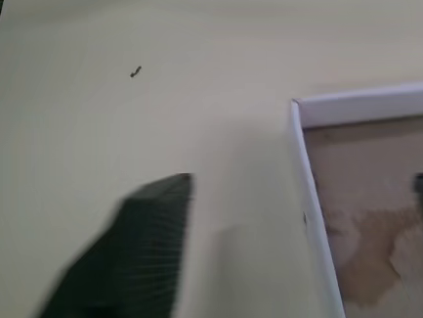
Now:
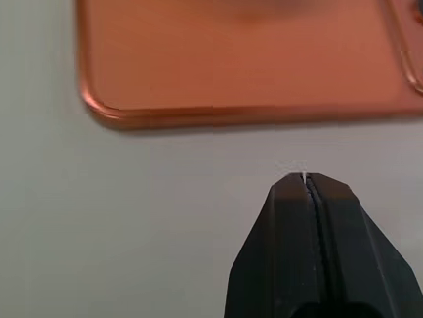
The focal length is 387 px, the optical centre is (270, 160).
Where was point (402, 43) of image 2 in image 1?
out of view
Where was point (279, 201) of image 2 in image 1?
on the gripper
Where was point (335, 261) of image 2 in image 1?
on the gripper
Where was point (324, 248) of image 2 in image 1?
on the gripper
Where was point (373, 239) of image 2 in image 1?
on the gripper
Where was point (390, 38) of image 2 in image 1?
out of view
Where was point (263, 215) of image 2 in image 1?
on the gripper
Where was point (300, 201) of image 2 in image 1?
on the gripper
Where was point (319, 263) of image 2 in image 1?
on the gripper
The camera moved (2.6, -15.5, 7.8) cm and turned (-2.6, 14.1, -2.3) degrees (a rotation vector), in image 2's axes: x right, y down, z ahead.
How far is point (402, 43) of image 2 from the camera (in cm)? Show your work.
Same point in image 1: out of view, so can't triangulate
Depth by eye ≈ 17.5 cm
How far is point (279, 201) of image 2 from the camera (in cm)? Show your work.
Same point in image 1: it moves with the camera, so can't triangulate
Depth by eye ≈ 7.7 cm
